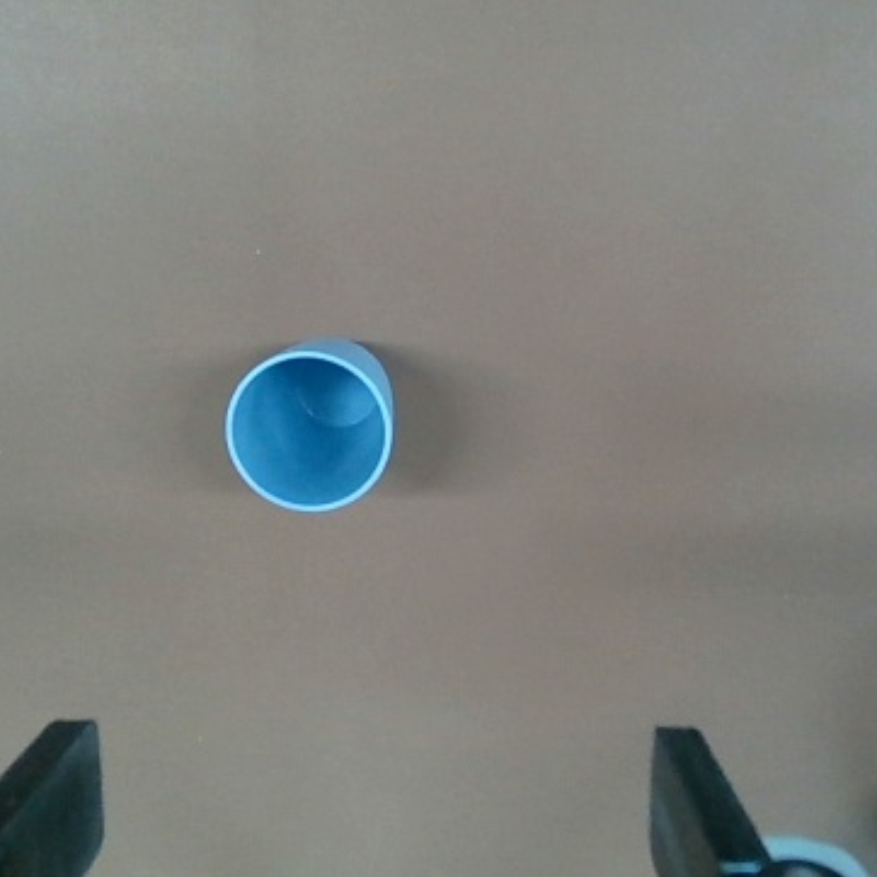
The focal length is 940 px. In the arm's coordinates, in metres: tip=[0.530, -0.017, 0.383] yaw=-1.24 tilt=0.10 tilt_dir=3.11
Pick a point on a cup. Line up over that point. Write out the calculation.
Cup: at (308, 417)
Spot straight below the gripper: (444, 373)
Offset right in the picture ~ -0.078 m
Offset up in the picture ~ -0.023 m
Picture right, in the arm's axes = (cos(yaw), sin(yaw)) = (cos(-1.24), sin(-1.24)) = (0.325, -0.946)
Picture up, in the arm's axes = (-sin(yaw), cos(yaw)) = (0.946, 0.325)
Move = offset right * picture right + offset up * picture up = -0.078 * (0.325, -0.946) + (-0.023) * (0.946, 0.325) = (-0.047, 0.066) m
Target = tip + move = (0.530, -0.017) + (-0.047, 0.066) = (0.483, 0.049) m
Distance to move = sqrt((-0.047)**2 + 0.066**2) = 0.081 m
Lined up already (within 0.02 m)? 0.081 >= 0.02, so no
